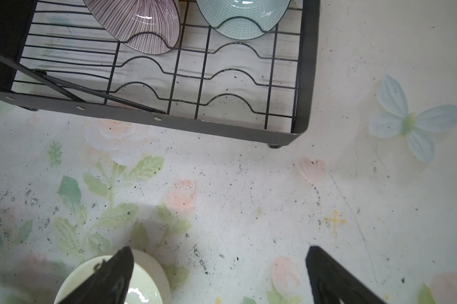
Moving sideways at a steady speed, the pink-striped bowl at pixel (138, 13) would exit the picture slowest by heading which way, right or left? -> Right
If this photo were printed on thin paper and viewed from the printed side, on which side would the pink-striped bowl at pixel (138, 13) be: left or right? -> Left
